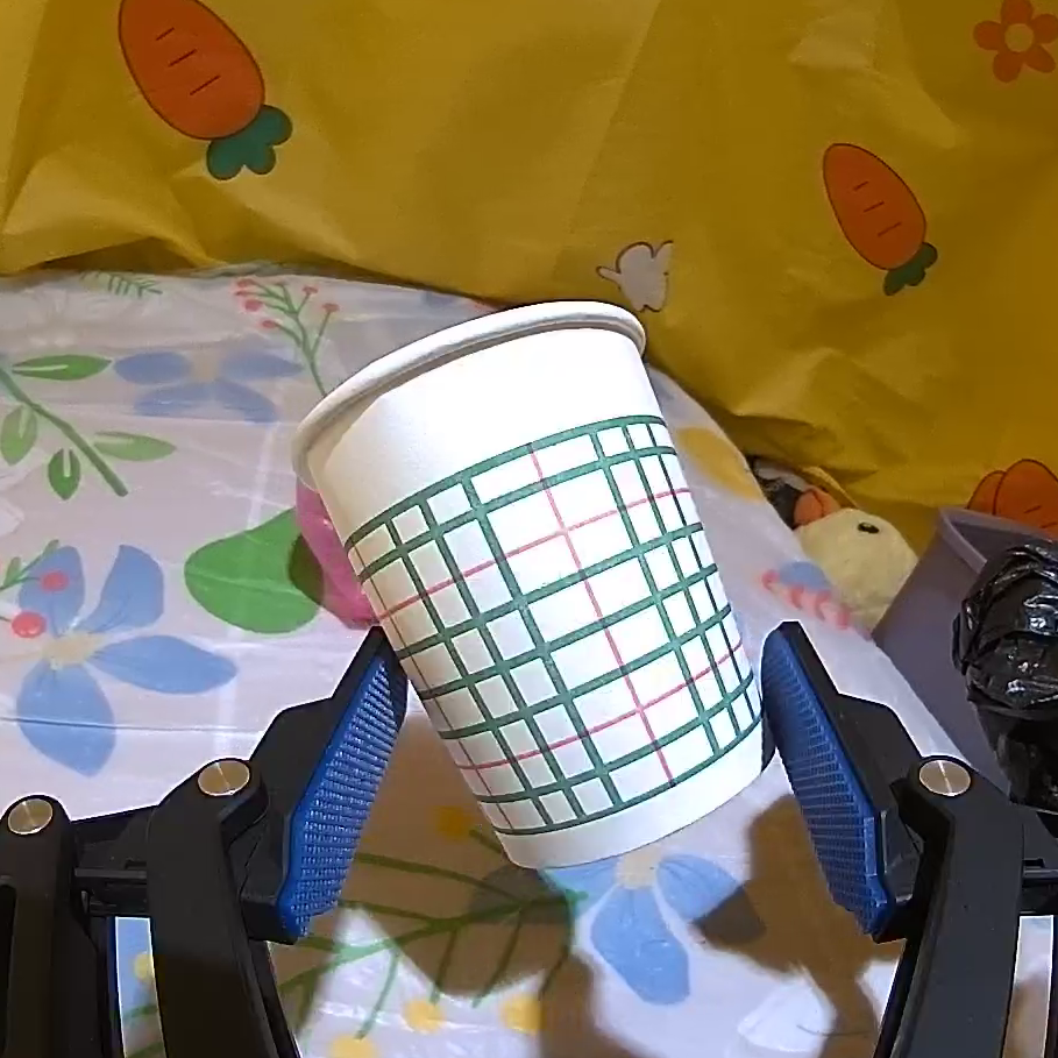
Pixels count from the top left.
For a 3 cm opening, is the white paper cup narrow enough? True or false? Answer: False
